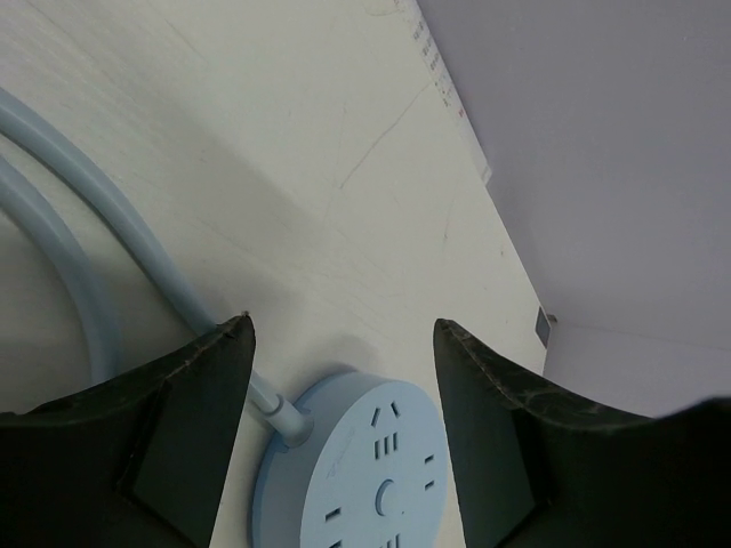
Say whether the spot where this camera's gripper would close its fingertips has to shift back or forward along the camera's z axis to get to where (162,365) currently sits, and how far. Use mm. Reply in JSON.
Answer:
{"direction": "back", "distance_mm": 50}

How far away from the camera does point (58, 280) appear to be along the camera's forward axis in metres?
0.109

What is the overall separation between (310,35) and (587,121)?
219mm

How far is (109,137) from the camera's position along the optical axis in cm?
11.4

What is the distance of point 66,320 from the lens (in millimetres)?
111

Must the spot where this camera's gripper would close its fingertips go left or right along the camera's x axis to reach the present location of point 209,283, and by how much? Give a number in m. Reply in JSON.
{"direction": "left", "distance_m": 0.043}

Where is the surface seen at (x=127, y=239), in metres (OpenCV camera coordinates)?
(-0.062, -0.011, 0.121)

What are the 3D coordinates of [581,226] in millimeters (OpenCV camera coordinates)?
(216, -49, 427)

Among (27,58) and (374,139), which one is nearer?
(27,58)

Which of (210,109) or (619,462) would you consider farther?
(210,109)

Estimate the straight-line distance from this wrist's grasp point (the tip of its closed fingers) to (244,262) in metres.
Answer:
0.042

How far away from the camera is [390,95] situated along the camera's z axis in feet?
0.732

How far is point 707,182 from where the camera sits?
317mm

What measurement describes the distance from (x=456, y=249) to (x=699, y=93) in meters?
0.165

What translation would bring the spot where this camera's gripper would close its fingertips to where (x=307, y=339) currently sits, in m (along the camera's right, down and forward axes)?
(-0.016, 0.009, 0.042)

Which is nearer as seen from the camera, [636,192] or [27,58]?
[27,58]

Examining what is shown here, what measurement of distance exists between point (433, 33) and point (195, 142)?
0.667 feet

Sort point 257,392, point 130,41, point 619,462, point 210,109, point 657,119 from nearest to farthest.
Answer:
point 619,462 < point 130,41 < point 210,109 < point 257,392 < point 657,119

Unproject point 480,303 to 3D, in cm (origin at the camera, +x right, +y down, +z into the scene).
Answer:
(10.4, 2.1, 37.8)

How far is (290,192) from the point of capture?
17.2 centimetres

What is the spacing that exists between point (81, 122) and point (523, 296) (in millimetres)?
472

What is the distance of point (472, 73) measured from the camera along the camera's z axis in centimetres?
29.8

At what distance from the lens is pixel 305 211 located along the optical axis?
0.181m

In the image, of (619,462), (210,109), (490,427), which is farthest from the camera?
(210,109)

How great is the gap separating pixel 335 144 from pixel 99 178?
0.336 feet

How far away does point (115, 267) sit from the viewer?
0.395ft

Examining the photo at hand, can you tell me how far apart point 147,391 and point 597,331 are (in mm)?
737
